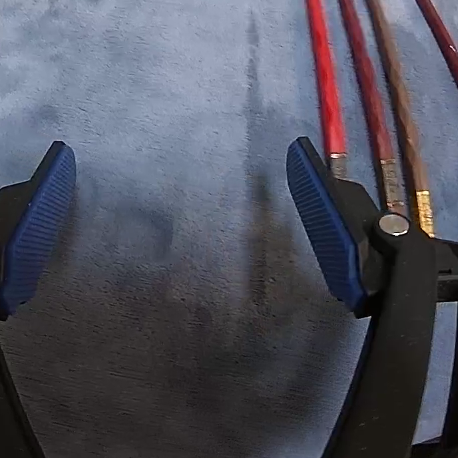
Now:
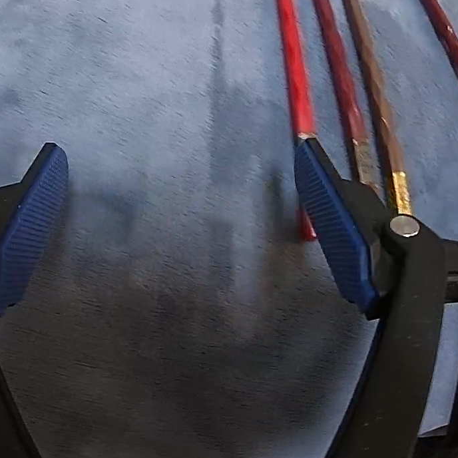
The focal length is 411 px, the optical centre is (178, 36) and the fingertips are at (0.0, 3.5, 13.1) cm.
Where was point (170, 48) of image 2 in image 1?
[206, 68]
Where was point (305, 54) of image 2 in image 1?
[337, 76]
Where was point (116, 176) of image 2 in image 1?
[156, 192]
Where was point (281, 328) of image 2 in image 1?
[311, 338]
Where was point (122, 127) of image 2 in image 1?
[161, 145]
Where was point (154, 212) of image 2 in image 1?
[192, 228]
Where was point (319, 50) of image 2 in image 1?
[350, 72]
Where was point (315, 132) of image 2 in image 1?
[345, 152]
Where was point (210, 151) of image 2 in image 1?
[246, 169]
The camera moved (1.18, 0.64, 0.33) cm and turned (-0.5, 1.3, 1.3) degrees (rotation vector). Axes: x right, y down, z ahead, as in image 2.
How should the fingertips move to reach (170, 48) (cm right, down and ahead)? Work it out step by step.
Match in image 1: (206, 68)
Lens distortion: small
With the camera's turn undone = (206, 68) rotated by (0.5, -1.3, -1.3) degrees = (197, 64)
Parallax in x = 197 − 170 = 27 px
Pixels from centre = 197 − 178 = 19 px
Depth = (focal length × move right − pixels from centre × move ahead) ÷ parallax = (411 × 1.18 − 19 × 0.33) ÷ 27 = (484.98 − 6.27) ÷ 27 = 478.71 ÷ 27 = 17.7 cm
Right of the camera = (x − centre x) × depth ÷ focal length = (170 − 178) × 17.7 ÷ 411 = -0.3 cm
Down from the camera = (y − centre y) × depth ÷ focal length = (48 − 36) × 17.7 ÷ 411 = 0.5 cm
From the fingertips = (right, down, depth) − fingertips = (-0.3, 0.5, 17.7) − (0.0, 3.5, 13.1) = (-0.3, -3.0, 4.6) cm
Would the fingertips close on that exact spot? no
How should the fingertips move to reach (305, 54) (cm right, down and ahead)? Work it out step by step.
Match in image 1: (337, 76)
Lens distortion: too large to triangulate
Depth ≈ 17.1 cm
Right of the camera ≈ 5.5 cm
Down from the camera ≈ 0.7 cm
From the fingertips = (right, down, depth) − fingertips = (5.5, 0.7, 17.1) − (0.0, 3.5, 13.1) = (5.5, -2.8, 4.0) cm
Would the fingertips close on that exact spot? no
